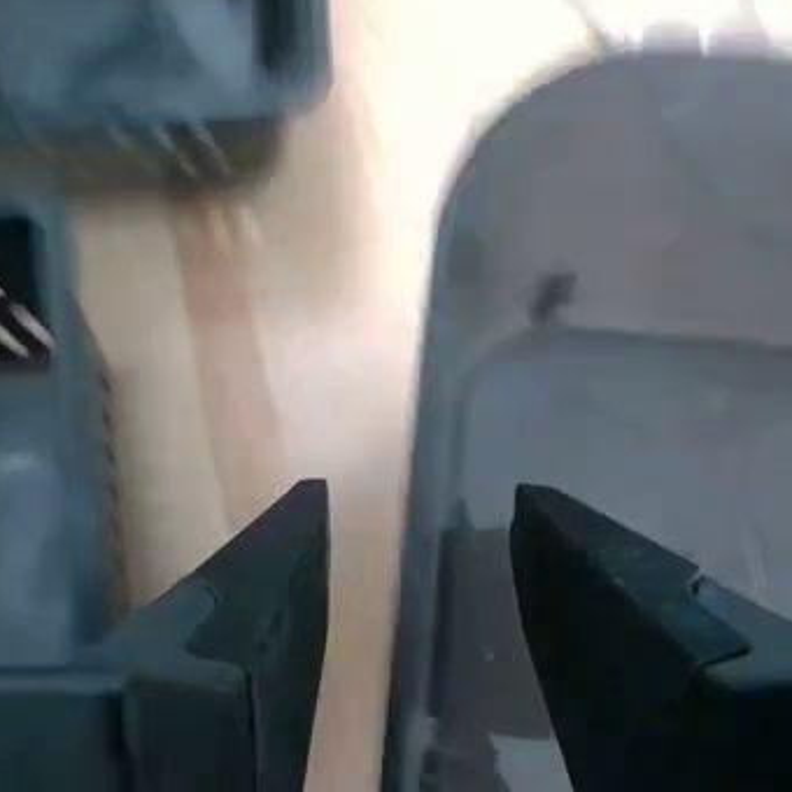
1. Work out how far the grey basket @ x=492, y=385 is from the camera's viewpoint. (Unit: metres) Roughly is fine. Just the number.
0.16
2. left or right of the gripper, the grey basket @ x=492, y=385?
right
